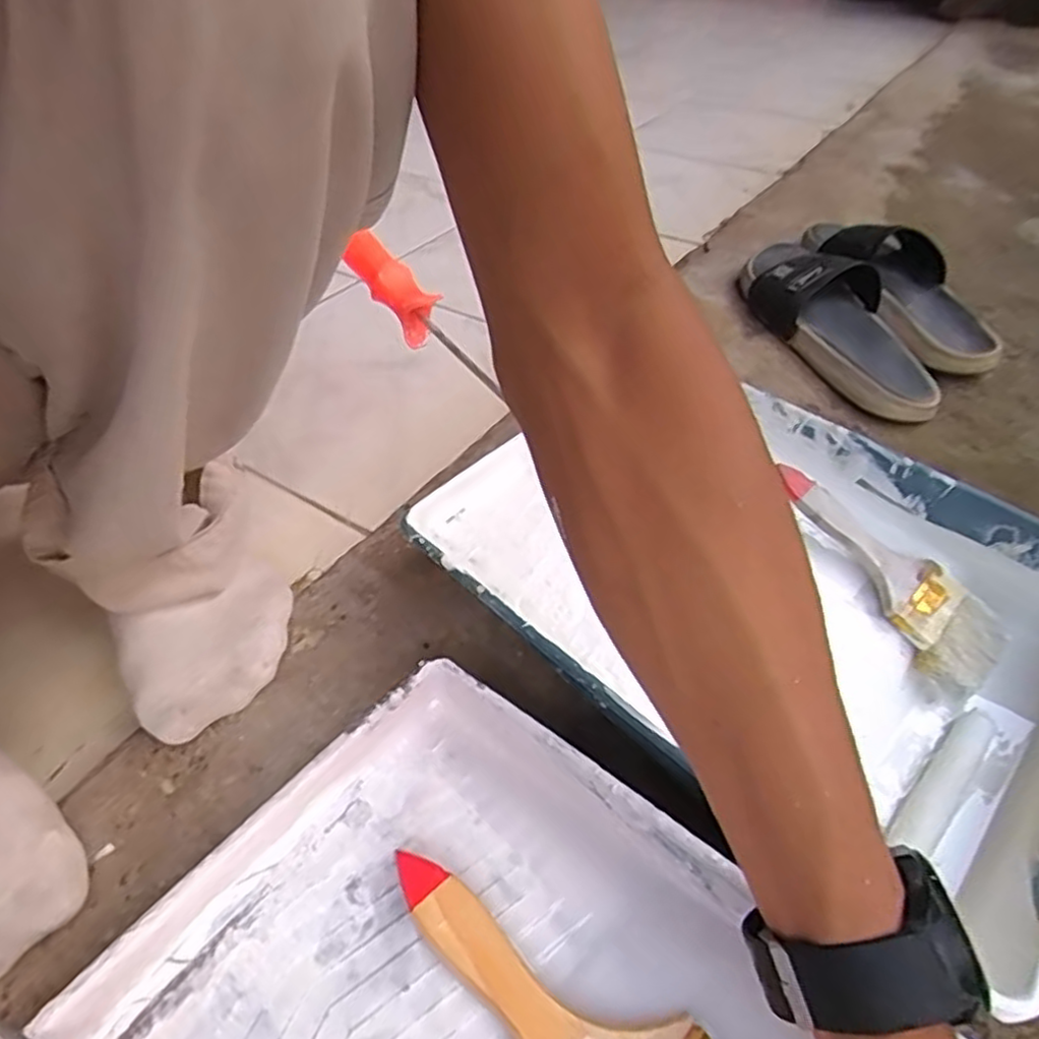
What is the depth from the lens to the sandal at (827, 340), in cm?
66.6
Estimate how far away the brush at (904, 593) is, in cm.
45.5
